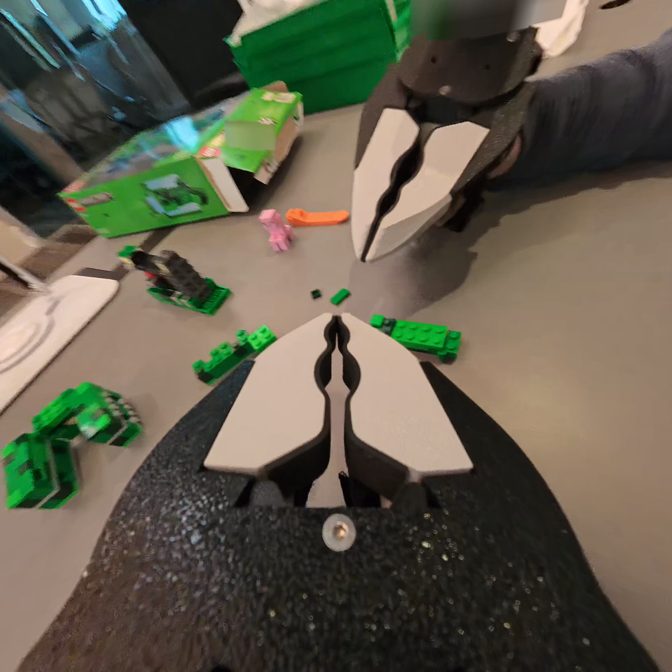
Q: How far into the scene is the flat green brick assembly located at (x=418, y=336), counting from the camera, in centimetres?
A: 17.7 cm.
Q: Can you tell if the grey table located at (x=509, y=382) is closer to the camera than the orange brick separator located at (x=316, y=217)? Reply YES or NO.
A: YES.
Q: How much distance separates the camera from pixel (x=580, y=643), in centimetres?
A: 3.9 cm.
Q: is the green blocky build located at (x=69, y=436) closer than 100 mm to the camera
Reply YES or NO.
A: NO.
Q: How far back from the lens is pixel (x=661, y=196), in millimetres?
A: 200 mm.
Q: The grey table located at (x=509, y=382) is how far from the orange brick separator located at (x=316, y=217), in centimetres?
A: 24.7 cm.
